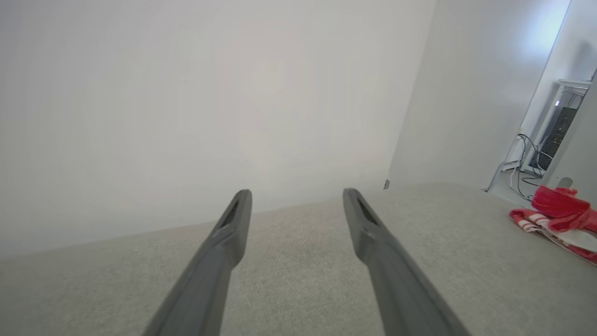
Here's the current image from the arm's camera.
Operator: What's the distance from my viewpoint to the plain white wall @ column 186, row 93? No need to be exact. Use a full sentence.
Robot: The depth of the plain white wall @ column 186, row 93 is 380 mm.
Operator: I want to know how far the crumpled bright red soft-fabric garment @ column 555, row 209 is from the camera. No need to be exact. Use a full sentence.
Robot: From the viewpoint of this photo, the crumpled bright red soft-fabric garment @ column 555, row 209 is 349 mm away.
Operator: For this image, determine the depth of the point at column 87, row 31. No need to be exact. Use a full sentence.
Robot: The distance between the lens and the point at column 87, row 31 is 293 mm.
Operator: What's the range from the camera to the point at column 284, row 123? No need to be exact. Use a full sentence.
Robot: The point at column 284, row 123 has a depth from the camera of 487 mm.
Operator: If I drew a straight line from the point at column 284, row 123 to the crumpled bright red soft-fabric garment @ column 555, row 209, how long would it be? No need to be exact. Use a full sentence.
Robot: The estimated distance from the crumpled bright red soft-fabric garment @ column 555, row 209 to the point at column 284, row 123 is 486 mm.
Operator: Please tell me the depth of the point at column 124, row 19 as seen from the camera. No need to be exact. Use a full sentence.
Robot: The camera sees the point at column 124, row 19 at a depth of 306 mm.
